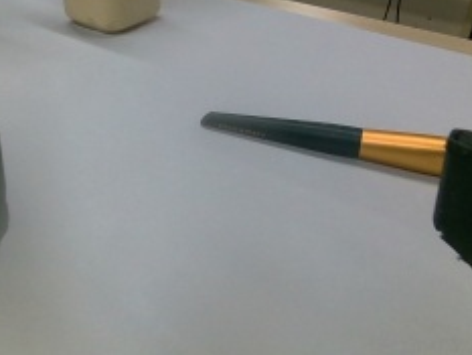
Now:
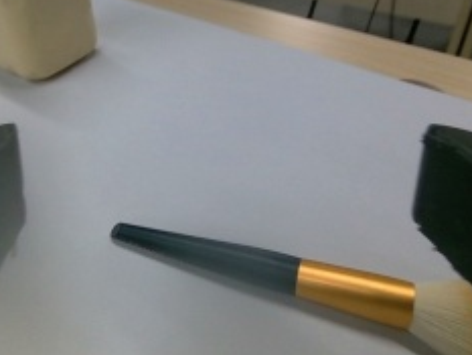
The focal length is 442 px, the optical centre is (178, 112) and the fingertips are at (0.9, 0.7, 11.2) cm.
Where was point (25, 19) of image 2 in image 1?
out of view
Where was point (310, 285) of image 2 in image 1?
[373, 145]
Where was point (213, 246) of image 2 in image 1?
[288, 123]
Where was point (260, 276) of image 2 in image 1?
[329, 141]
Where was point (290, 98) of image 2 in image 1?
[331, 50]
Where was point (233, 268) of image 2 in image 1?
[306, 137]
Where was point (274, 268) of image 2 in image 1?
[340, 134]
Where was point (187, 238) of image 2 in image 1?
[266, 119]
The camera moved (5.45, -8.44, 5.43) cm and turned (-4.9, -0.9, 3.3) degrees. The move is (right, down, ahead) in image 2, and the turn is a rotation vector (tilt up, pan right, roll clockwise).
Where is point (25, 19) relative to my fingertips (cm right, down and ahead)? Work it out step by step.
Same point in image 1: out of view, so can't triangulate
Depth by eye ≈ 33.2 cm
Right of the camera = (x - centre x) · depth / focal length = (25 - 178) · 33.2 / 442 = -11.5 cm
Down from the camera = (y - centre y) · depth / focal length = (19 - 112) · 33.2 / 442 = -7.0 cm
Offset = (right, down, depth) - fingertips = (-11.5, -7.0, 33.2) - (0.9, 0.7, 11.2) = (-12.4, -7.7, 22.0) cm
Between the fingers? no
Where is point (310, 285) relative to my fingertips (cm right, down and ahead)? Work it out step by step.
Same point in image 1: (373, 145)
Lens distortion: small
Without the rotation = (373, 145) rotated by (4.9, 0.9, -3.3) degrees = (382, 96)
Disparity in y = 96 - 285 = -189 px
Pixels from centre = 96 - 112 = -16 px
Depth = (focal length · move down - pixels from centre · move ahead) / disparity = (442 · (-8.44) - (-16) · 5.43) / (-189) = (-3730.48 - (-86.88)) / (-189) = -3643.6 / (-189) = 19.3 cm
Right of the camera = (x - centre x) · depth / focal length = (310 - 178) · 19.3 / 442 = 5.8 cm
Down from the camera = (y - centre y) · depth / focal length = (285 - 112) · 19.3 / 442 = 7.6 cm
Offset = (right, down, depth) - fingertips = (5.8, 7.6, 19.3) - (0.9, 0.7, 11.2) = (4.9, 6.9, 8.1) cm
Between the fingers? no
